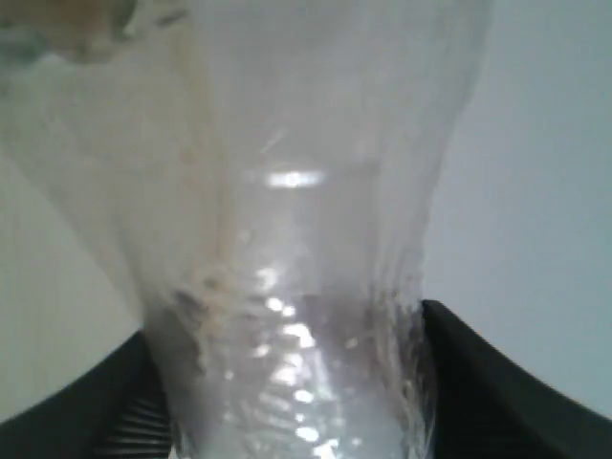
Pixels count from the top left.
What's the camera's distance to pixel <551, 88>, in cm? About 34.3 centimetres.
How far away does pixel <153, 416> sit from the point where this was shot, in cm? Roughly 9.3 centimetres.
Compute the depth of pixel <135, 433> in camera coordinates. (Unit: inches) I'd say 3.3 inches.
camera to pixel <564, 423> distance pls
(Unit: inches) That's 2.7 inches.
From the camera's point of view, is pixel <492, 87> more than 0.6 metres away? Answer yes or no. No.
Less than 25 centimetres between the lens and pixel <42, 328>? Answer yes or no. No.
